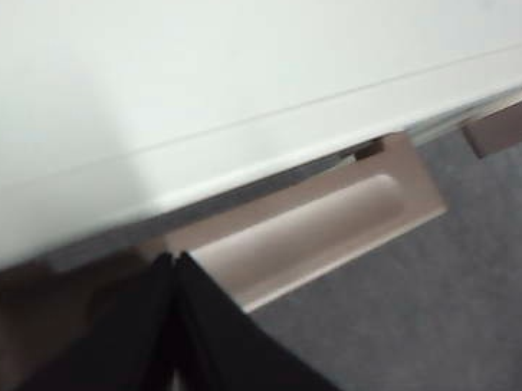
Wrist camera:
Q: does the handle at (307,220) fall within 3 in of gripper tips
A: yes
